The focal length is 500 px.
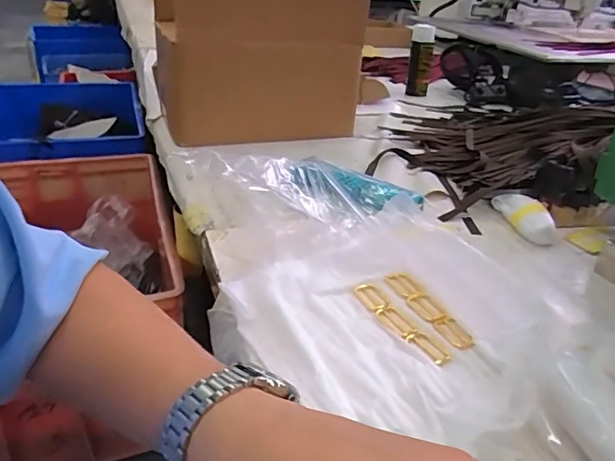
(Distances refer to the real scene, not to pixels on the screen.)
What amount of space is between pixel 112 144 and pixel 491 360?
167.8 centimetres

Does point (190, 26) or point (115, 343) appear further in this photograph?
point (190, 26)

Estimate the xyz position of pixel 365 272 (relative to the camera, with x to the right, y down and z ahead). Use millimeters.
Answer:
(71, 51, 604)

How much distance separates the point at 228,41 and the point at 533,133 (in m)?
0.66

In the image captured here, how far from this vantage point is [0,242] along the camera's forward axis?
0.31 metres

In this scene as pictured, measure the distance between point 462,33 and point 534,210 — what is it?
6.376 ft

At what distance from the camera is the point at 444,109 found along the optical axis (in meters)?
1.32

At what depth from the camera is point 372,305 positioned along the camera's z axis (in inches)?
21.90

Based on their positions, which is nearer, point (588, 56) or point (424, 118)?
point (424, 118)

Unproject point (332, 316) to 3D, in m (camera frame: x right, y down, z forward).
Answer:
(0.027, 0.092, 0.541)

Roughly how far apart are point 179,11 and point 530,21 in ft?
6.45

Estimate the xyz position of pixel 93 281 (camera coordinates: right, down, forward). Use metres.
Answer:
(-0.147, 0.035, 0.356)

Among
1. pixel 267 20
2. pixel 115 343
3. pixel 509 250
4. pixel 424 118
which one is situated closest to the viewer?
pixel 115 343

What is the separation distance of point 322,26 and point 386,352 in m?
0.67

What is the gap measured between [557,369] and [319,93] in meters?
0.78

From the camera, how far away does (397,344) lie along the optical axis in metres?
0.51

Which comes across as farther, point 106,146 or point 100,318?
point 106,146

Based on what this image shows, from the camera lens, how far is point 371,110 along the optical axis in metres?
1.33

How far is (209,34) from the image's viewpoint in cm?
104.2

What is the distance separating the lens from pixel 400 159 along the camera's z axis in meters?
0.96

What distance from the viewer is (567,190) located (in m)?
0.73

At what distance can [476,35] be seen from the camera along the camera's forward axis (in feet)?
7.33

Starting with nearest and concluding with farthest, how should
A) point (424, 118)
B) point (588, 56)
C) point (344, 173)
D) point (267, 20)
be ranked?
point (344, 173) → point (267, 20) → point (424, 118) → point (588, 56)
